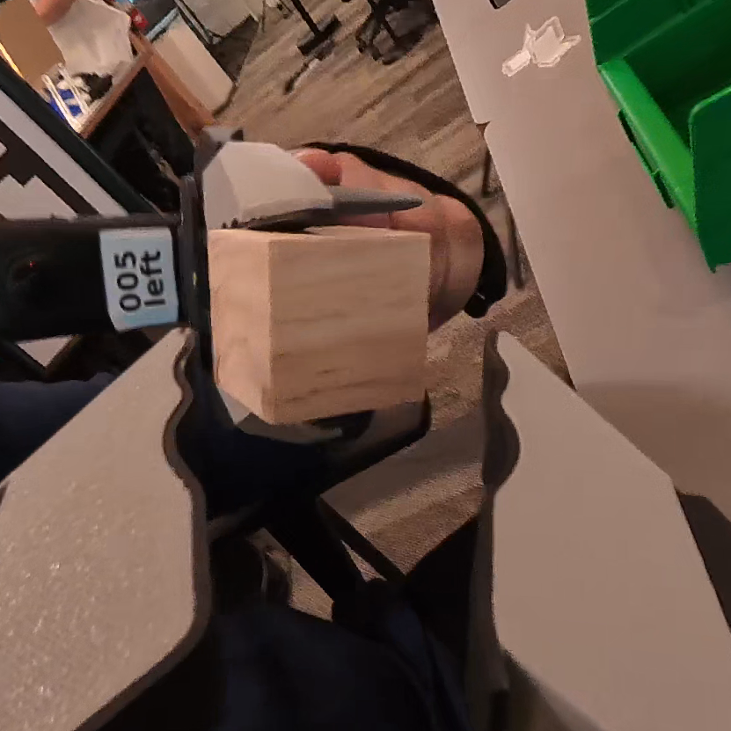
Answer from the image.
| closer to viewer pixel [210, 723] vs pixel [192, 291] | pixel [210, 723] |
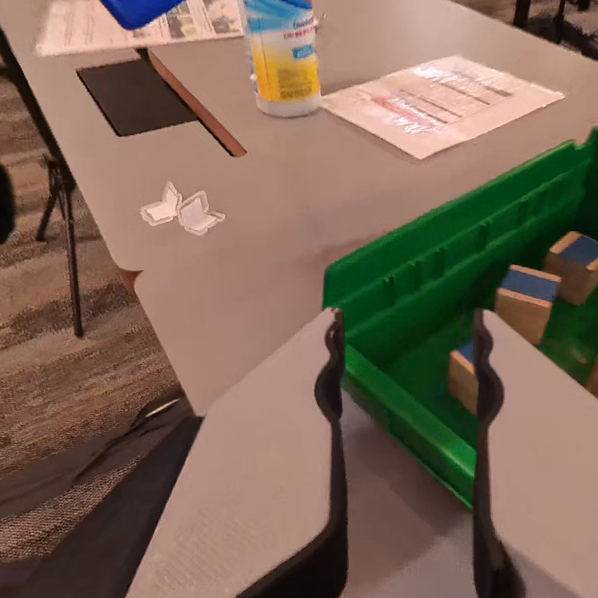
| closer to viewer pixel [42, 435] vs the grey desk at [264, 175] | the grey desk at [264, 175] |
